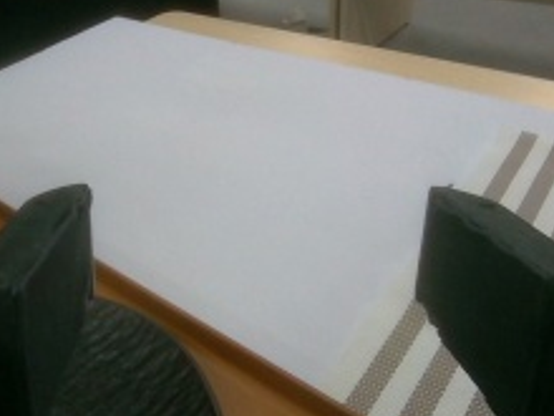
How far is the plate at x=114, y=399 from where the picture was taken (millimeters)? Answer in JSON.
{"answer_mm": 245}

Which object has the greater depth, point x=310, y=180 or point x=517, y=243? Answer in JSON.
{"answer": "point x=310, y=180"}

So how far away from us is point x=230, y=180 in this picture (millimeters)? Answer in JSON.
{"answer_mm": 399}

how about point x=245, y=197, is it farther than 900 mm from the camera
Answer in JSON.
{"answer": false}

